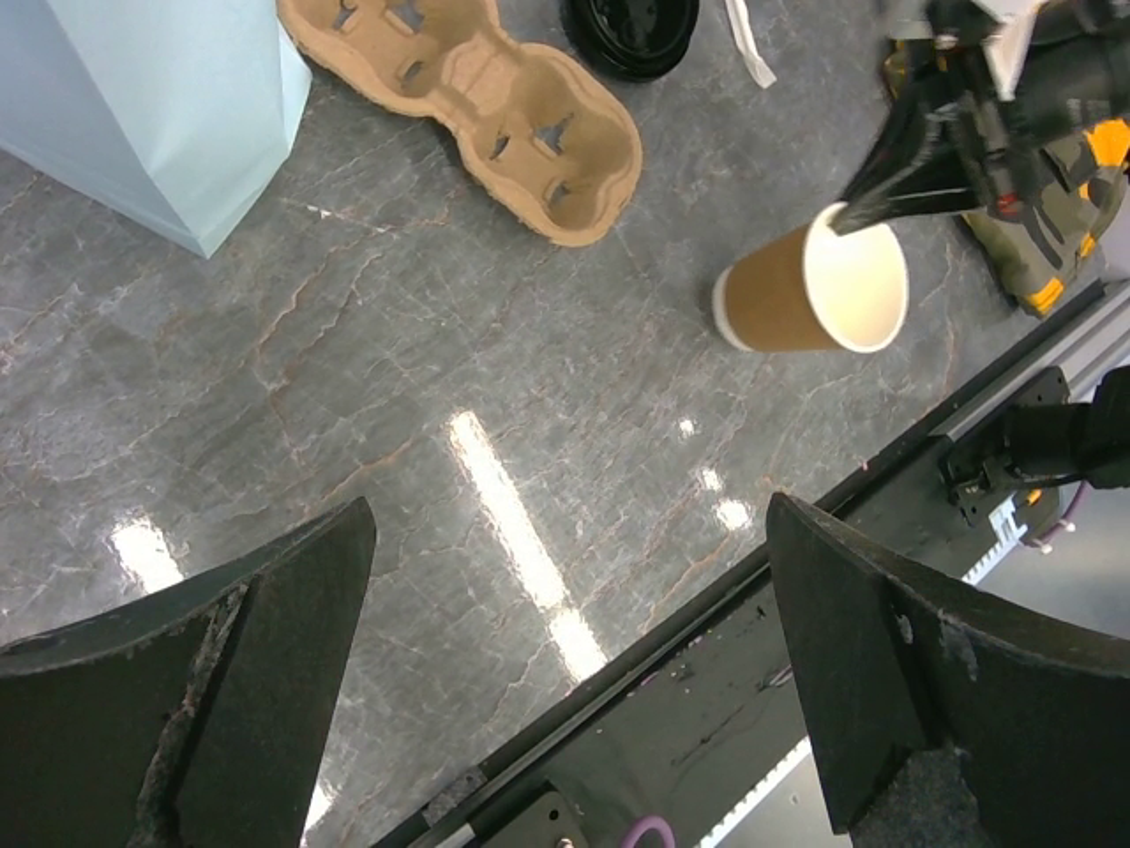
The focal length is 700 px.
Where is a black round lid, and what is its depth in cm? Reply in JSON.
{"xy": [632, 39], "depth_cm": 44.9}
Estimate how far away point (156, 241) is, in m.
0.342
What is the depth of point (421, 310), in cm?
40.0
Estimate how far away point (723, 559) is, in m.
0.484
